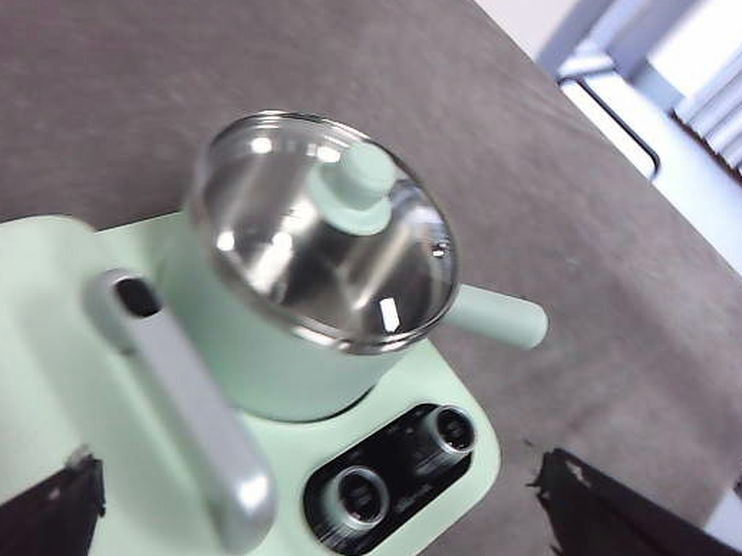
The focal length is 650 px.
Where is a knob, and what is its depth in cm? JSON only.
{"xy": [358, 191], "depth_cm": 32.5}
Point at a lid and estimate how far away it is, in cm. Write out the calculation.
Location: (319, 229)
Edges: (212, 143), (436, 322)
Size in the image = sqrt((436 - 212)**2 + (322 - 143)**2) = 287 px
Real size ~ 15.2 cm
Distance from the camera = focal length * real size / size in the image = 650 * 15.2 / 287 = 34.4 cm
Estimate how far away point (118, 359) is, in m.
0.317
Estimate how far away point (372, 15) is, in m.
0.815
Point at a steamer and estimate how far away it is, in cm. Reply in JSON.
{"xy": [270, 352], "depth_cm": 31.9}
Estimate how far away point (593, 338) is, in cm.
63.3
